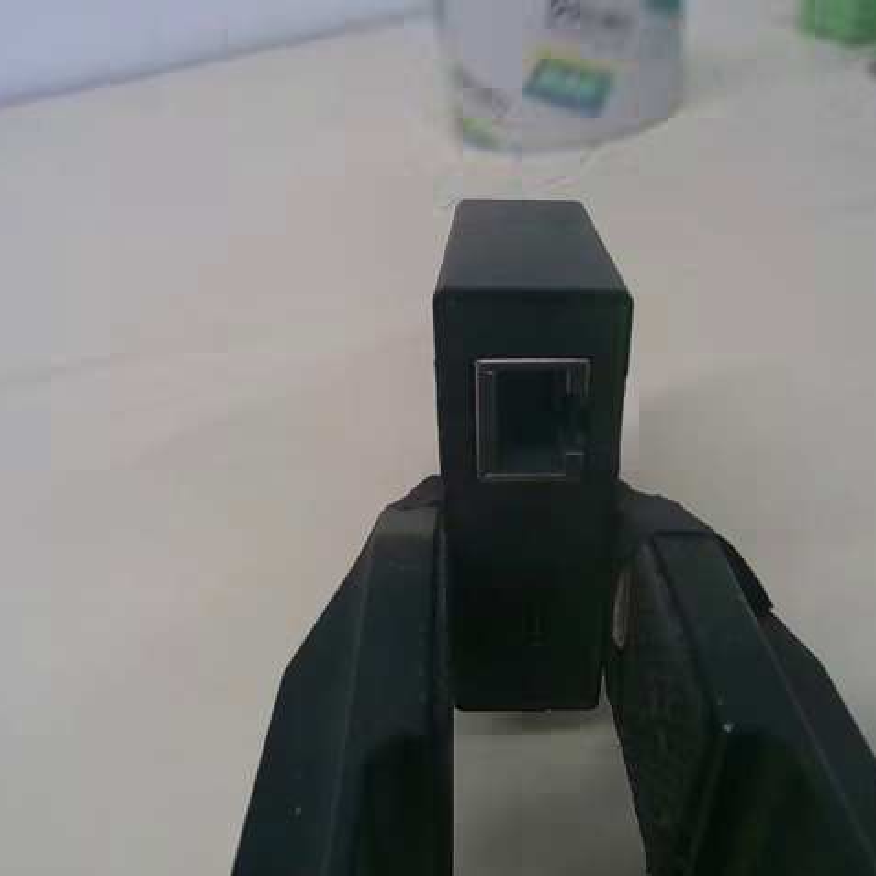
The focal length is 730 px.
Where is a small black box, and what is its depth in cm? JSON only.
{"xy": [533, 307], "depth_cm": 7.5}
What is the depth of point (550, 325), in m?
0.075
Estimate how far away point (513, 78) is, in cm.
26.7
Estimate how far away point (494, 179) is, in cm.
27.0
